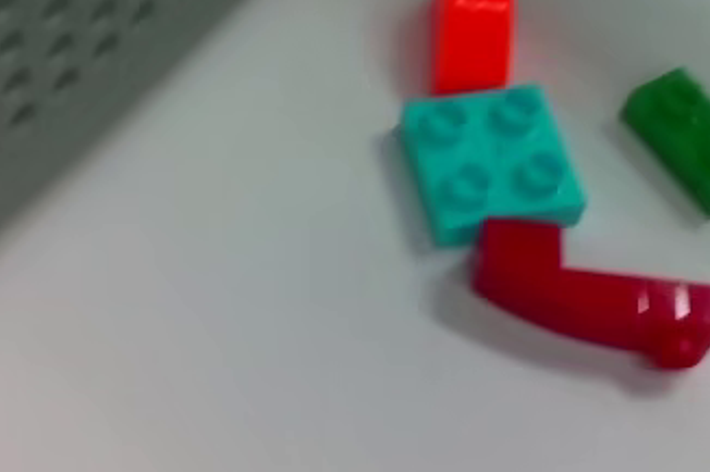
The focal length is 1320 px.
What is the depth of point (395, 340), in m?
0.254
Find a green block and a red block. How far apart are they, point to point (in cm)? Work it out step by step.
Green block: at (702, 146), depth: about 27.9 cm
Red block: at (473, 5), depth: about 28.6 cm
Difference in the image plane: about 5.6 cm
Depth difference = 28.6 - 27.9 = 0.7 cm
Straight-line distance = sqrt(difference in the image plane^2 + depth difference^2) = sqrt(5.6^2 + 0.7^2) = 5.6 cm
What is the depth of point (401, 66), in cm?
29.4
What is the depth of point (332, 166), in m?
0.276
